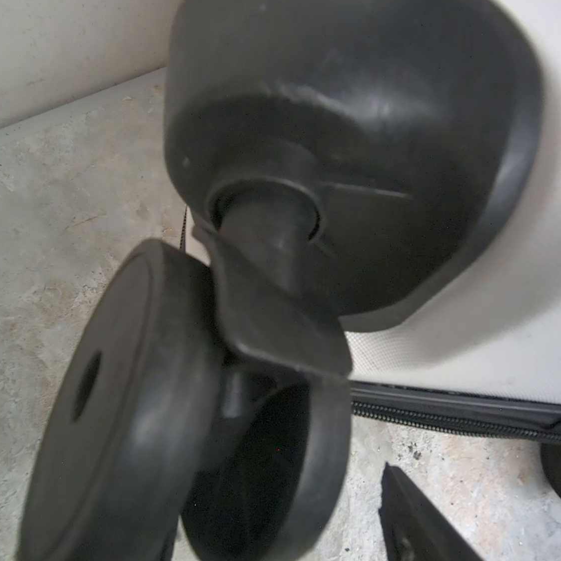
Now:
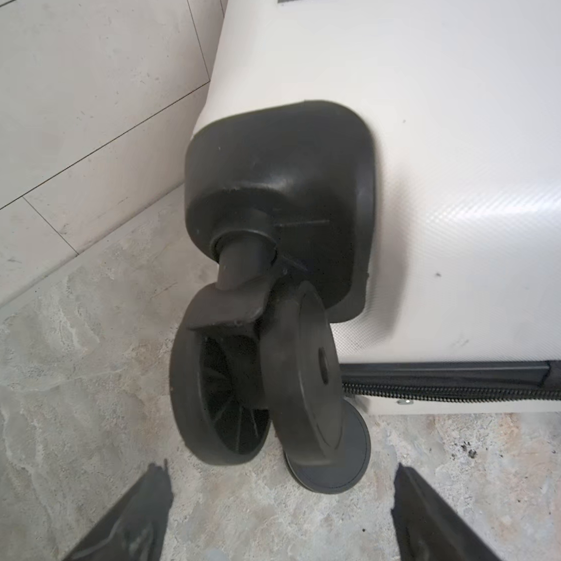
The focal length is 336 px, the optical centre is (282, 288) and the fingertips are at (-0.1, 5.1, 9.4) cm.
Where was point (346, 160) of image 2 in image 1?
[496, 102]
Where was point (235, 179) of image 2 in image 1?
[291, 80]
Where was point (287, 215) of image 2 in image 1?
[349, 170]
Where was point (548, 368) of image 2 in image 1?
out of view
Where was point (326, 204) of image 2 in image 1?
[431, 170]
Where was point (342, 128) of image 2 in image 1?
[493, 41]
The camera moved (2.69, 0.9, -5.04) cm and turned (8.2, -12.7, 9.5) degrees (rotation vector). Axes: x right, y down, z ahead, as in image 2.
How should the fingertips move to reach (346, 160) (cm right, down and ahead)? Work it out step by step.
Match in image 1: (496, 102)
Lens distortion: small
Without the rotation = (496, 102) rotated by (-8.2, 12.7, -9.5) degrees = (559, 94)
Disparity in x = 559 - 346 = 213 px
Pixels from centre = 559 - 282 = 277 px
Depth = (focal length * move right - pixels from centre * move ahead) / disparity = (336 * 2.69 - 277 * (-5.04)) / 213 = (903.84 - (-1396.08)) / 213 = 2299.92 / 213 = 10.8 cm
Right of the camera ~ 2.1 cm
Down from the camera ~ -3.9 cm
From the fingertips = (right, down, depth) - fingertips = (2.1, -3.9, 10.8) - (-0.1, 5.1, 9.4) = (2.2, -9.0, 1.4) cm
Would the fingertips close on that exact spot? no
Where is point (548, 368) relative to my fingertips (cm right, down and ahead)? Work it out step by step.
Match in image 1: out of view, so can't triangulate
Depth by eye ~ 14.7 cm
Right of the camera ~ 11.7 cm
Down from the camera ~ 3.3 cm
From the fingertips = (right, down, depth) - fingertips = (11.7, 3.3, 14.7) - (-0.1, 5.1, 9.4) = (11.8, -1.8, 5.3) cm
Would the fingertips close on that exact spot? no
